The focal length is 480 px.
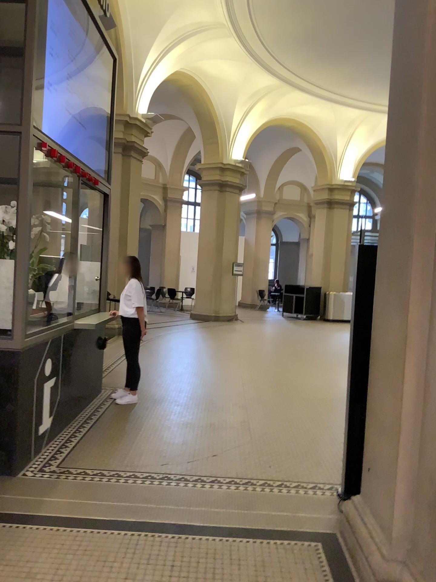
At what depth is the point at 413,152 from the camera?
7.60ft

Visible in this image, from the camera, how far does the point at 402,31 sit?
8.61ft

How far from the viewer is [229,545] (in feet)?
9.01

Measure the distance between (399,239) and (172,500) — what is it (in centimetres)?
223

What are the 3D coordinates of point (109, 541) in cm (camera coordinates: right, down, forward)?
(-62, 143, 274)

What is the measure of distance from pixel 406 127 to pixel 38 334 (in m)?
2.96

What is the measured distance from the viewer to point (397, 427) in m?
2.37

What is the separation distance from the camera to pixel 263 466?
3.90 m

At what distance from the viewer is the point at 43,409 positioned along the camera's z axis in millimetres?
3957

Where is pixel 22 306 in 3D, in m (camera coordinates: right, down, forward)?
(-1.42, 0.13, 3.49)

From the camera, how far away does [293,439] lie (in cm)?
452

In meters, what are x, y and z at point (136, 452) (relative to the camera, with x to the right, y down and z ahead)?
(-0.69, 1.36, 4.03)

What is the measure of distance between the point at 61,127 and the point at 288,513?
136 inches

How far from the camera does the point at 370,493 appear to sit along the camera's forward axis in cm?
267

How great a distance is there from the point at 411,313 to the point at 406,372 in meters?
0.28

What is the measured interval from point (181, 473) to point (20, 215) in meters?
2.25

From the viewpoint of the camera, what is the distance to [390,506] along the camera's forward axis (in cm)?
245

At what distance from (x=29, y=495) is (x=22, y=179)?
2.16 metres

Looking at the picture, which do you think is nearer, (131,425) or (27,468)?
(27,468)
